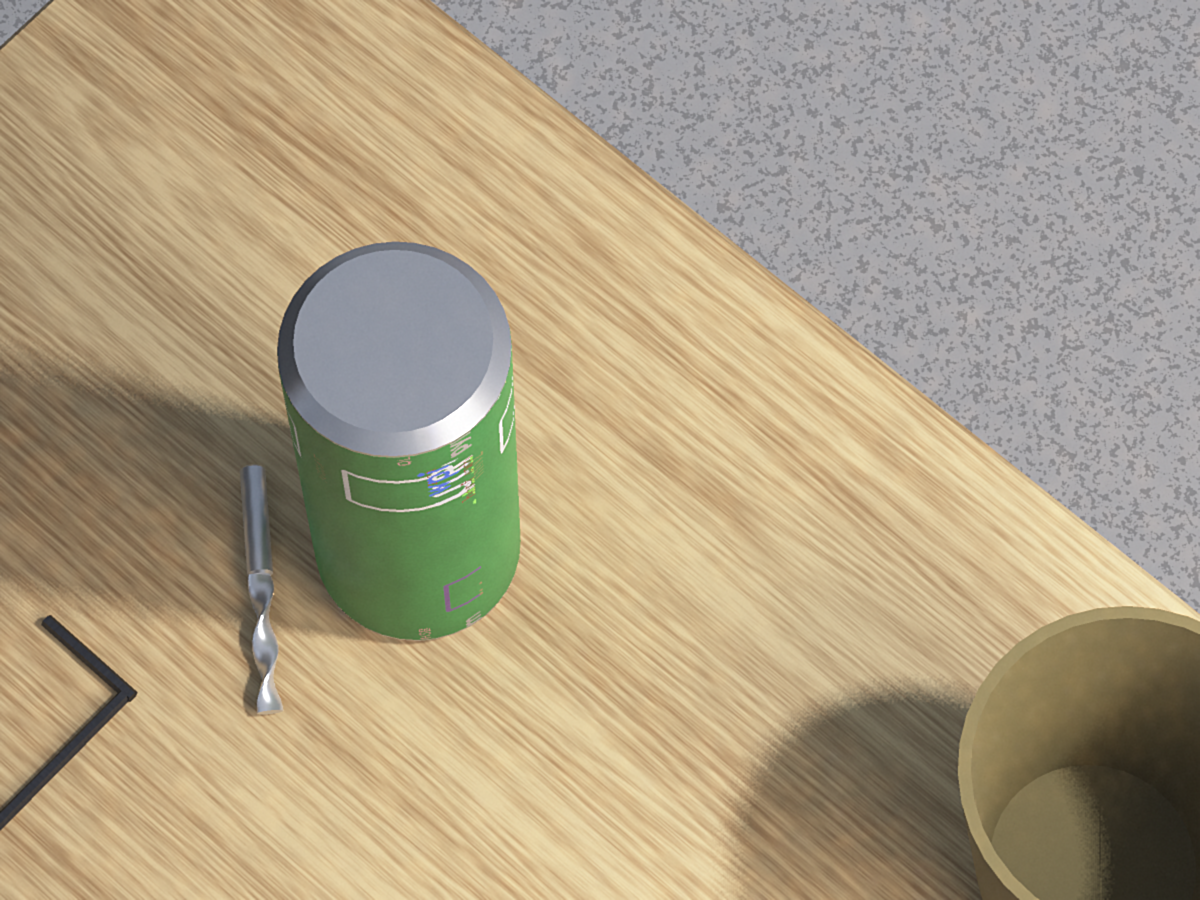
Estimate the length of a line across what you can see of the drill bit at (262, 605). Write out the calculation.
Real size ≈ 6.7 cm
Opposite edges: (252, 464), (270, 713)
Apparent size = √((270 - 252)² + (713 - 464)²) = 250 px
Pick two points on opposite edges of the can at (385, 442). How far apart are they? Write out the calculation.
Real size ≈ 5.1 cm
Opposite edges: (294, 450), (515, 432)
Apparent size = √((515 - 294)² + (450 - 432)²) = 222 px
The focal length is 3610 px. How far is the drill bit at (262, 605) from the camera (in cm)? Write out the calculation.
Distance from the camera = focal length × real size / apparent size = 3610 × 6.7 / 250 = 96.7 cm
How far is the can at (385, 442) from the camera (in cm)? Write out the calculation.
Distance from the camera = focal length × real size / apparent size = 3610 × 5.1 / 222 = 82.9 cm
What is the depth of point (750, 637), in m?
0.93
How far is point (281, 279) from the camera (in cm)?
96.5
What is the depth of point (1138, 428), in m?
1.75
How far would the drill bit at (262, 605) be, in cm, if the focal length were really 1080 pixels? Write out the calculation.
Distance from the camera = focal length × real size / apparent size = 1080 × 6.7 / 250 = 28.9 cm
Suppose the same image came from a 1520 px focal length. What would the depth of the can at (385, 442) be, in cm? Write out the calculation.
Distance from the camera = focal length × real size / apparent size = 1520 × 5.1 / 222 = 34.9 cm
